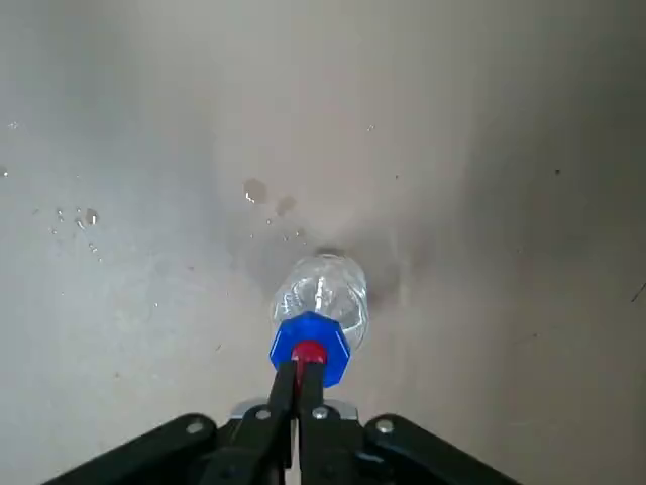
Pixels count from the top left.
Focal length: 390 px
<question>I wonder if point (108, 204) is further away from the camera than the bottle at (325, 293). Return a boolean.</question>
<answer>True</answer>
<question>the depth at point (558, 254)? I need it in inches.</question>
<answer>10 inches.</answer>
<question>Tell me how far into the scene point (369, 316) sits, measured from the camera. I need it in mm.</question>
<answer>279 millimetres.</answer>
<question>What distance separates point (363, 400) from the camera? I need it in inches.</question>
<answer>11 inches.</answer>
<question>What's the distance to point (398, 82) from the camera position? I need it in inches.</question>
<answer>10 inches.</answer>
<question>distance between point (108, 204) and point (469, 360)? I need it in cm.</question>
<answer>28 centimetres.</answer>
